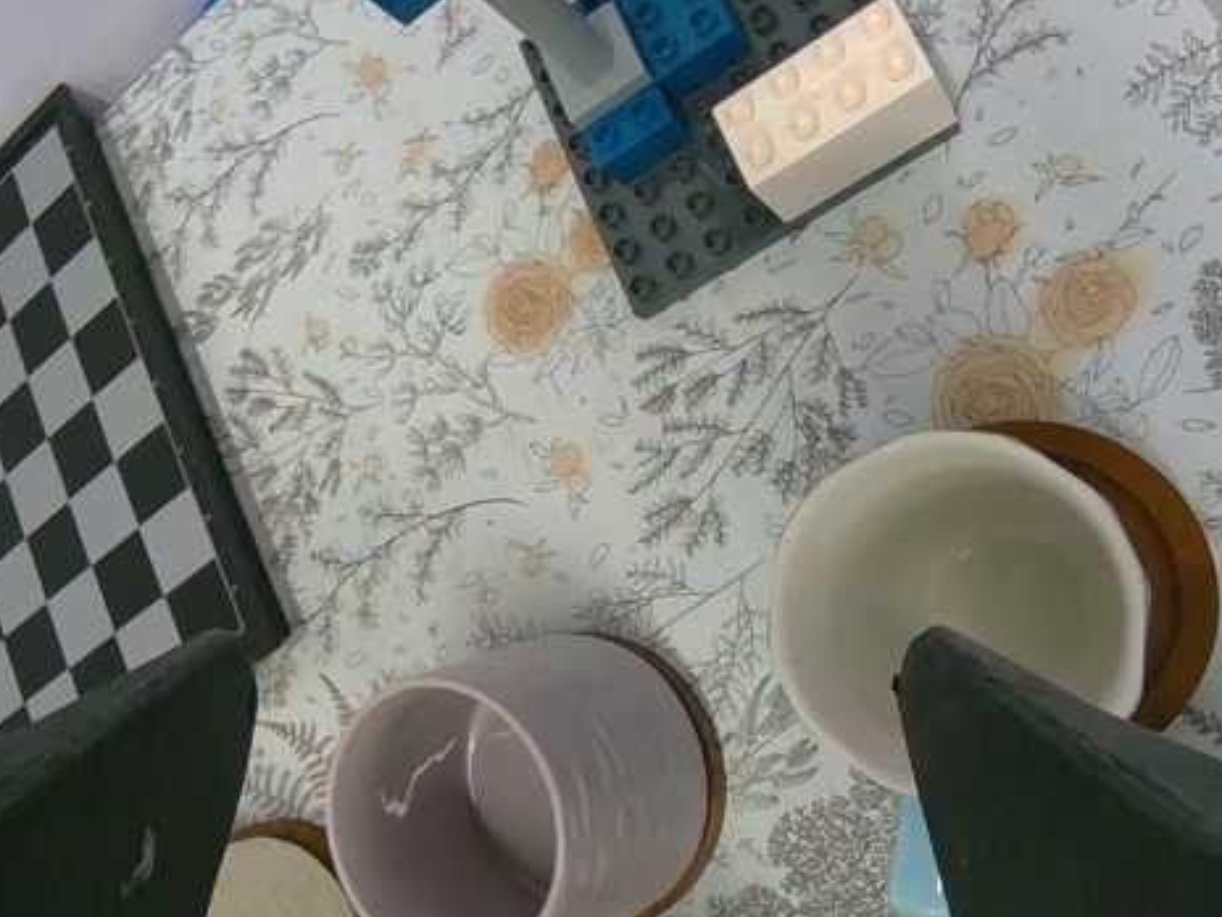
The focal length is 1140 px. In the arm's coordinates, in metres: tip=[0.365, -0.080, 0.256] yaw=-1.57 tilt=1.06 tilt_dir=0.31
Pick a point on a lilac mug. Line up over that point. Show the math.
Lilac mug: pixel (499, 805)
Spot straight below the gripper: (953, 638)
Gap right in the image: about -0.167 m
Gap up in the image: about -0.062 m
Image right, in the arm's axes = (cos(yaw), sin(yaw)) = (cos(-1.57), sin(-1.57)) = (0.001, -1.000)
Image up, in the arm's axes = (-sin(yaw), cos(yaw)) = (1.000, 0.001)
Move = gap right * image right + gap up * image up = -0.167 * (0.001, -1.000) + (-0.062) * (1.000, 0.001) = (-0.062, 0.167) m
Goal = tip + move = (0.365, -0.080) + (-0.062, 0.167) = (0.303, 0.087) m
Length of the move = sqrt((-0.062)^2 + 0.167^2) = 0.178 m
Lined up before moving (within 0.02 m)? 0.178 >= 0.02, so no
